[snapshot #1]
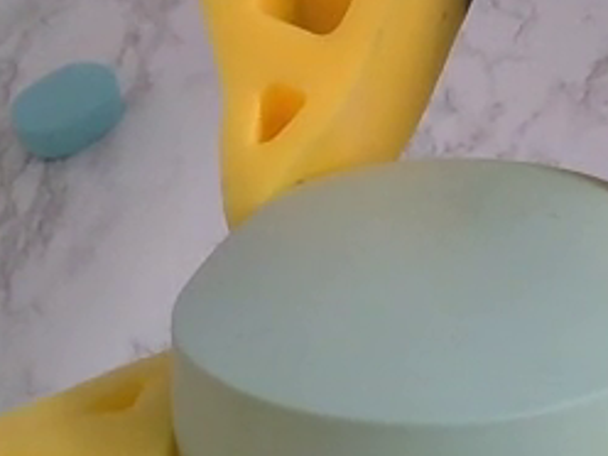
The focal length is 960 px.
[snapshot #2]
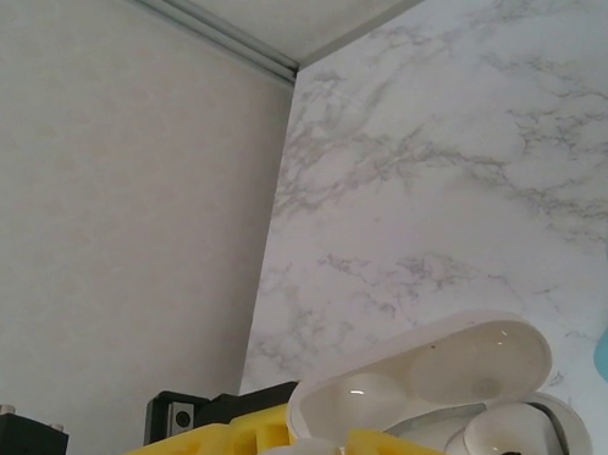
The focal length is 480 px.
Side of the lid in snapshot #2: right.
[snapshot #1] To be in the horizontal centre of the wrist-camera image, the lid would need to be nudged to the left.
